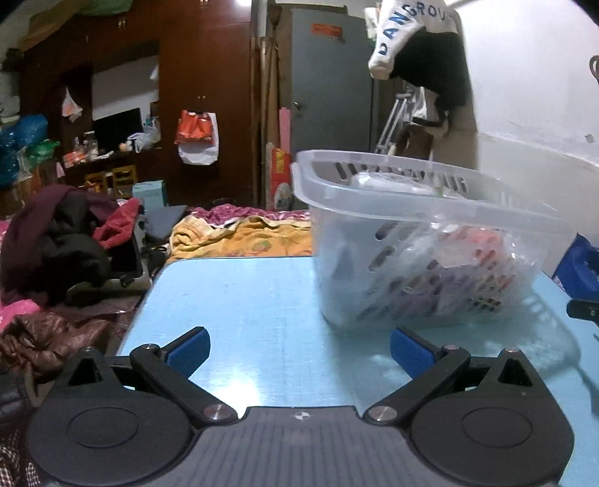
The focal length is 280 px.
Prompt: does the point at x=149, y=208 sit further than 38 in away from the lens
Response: yes

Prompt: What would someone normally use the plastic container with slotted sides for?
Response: It is normally used for holding and carrying household items or laundry.

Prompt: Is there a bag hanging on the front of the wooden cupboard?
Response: Yes, there is.

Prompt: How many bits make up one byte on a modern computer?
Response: Eight bits

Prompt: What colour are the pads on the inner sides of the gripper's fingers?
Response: Blue

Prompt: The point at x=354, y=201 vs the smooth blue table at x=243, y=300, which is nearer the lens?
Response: the point at x=354, y=201

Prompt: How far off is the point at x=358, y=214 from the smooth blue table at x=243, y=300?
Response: 6.4 in

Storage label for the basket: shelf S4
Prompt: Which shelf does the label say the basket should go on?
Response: The label says it should go on shelf S4.

